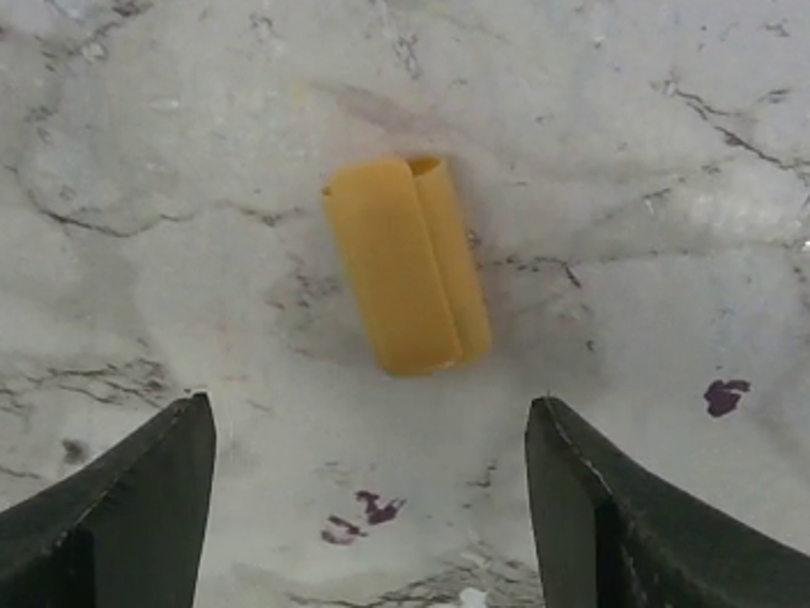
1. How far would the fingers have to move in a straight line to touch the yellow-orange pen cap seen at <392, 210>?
36 mm
